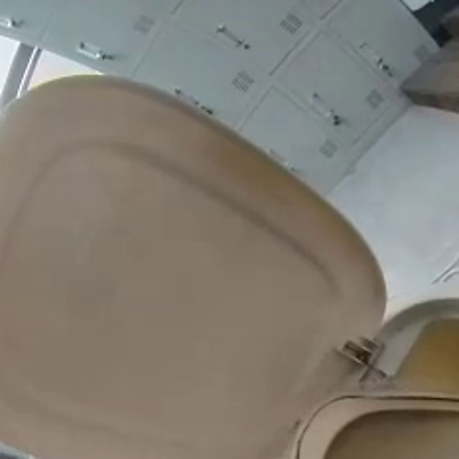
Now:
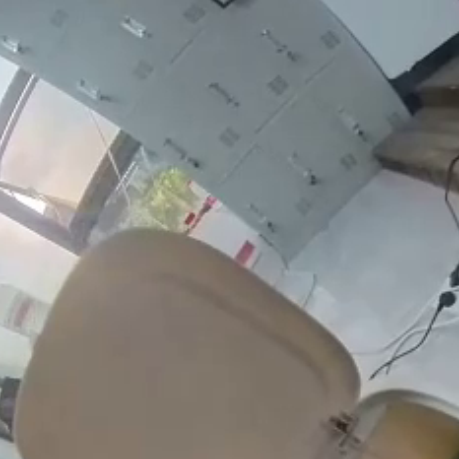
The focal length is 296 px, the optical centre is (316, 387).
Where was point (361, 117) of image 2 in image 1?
[384, 51]
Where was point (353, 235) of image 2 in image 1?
[383, 175]
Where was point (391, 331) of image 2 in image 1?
[429, 272]
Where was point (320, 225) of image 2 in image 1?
[347, 168]
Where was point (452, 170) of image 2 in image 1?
out of view
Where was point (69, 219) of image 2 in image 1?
hidden
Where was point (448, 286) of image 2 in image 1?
out of view
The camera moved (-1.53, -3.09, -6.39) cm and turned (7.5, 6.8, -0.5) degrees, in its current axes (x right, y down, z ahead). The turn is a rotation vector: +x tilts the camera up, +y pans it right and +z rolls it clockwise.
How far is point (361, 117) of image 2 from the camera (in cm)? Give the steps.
Match in image 1: (384, 51)
Lens distortion: too large to triangulate
Estimated depth ≈ 101.4 cm
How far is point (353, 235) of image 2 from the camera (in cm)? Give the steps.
Match in image 1: (383, 175)
Lens distortion: too large to triangulate
Estimated depth ≈ 113.1 cm
